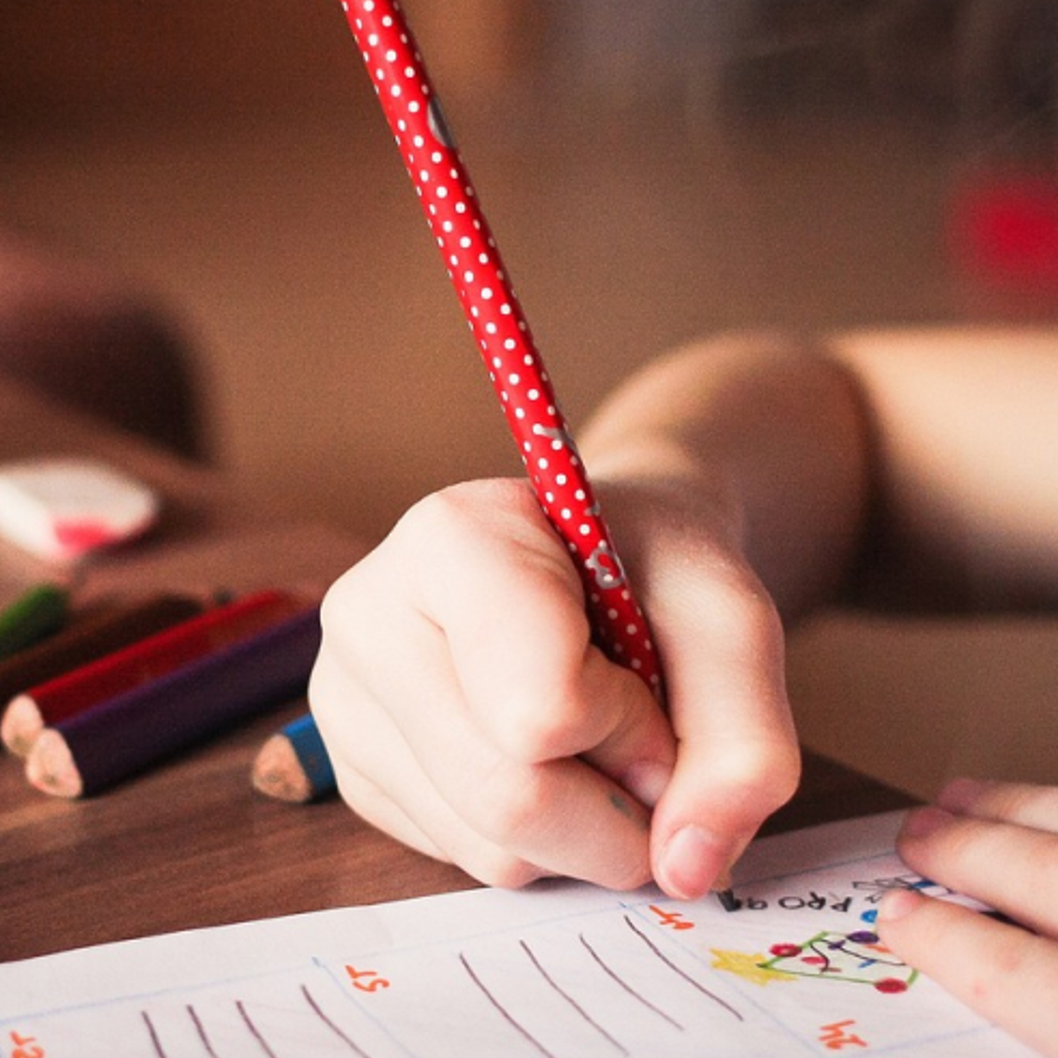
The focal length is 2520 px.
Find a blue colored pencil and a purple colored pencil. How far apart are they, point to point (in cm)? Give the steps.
Blue colored pencil: at (295, 764), depth ≈ 37.2 cm
Purple colored pencil: at (175, 710), depth ≈ 38.8 cm
Gap across the image ≈ 2.0 cm
Depth gap = 38.8 − 37.2 = 1.6 cm
Total distance = √(gap across the image² + depth gap²) = √(2.0² + 1.6²) = 2.6 cm
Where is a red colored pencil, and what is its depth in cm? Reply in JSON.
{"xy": [138, 665], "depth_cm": 39.4}
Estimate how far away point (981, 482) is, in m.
0.51
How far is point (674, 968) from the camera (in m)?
0.34
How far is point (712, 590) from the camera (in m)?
0.34
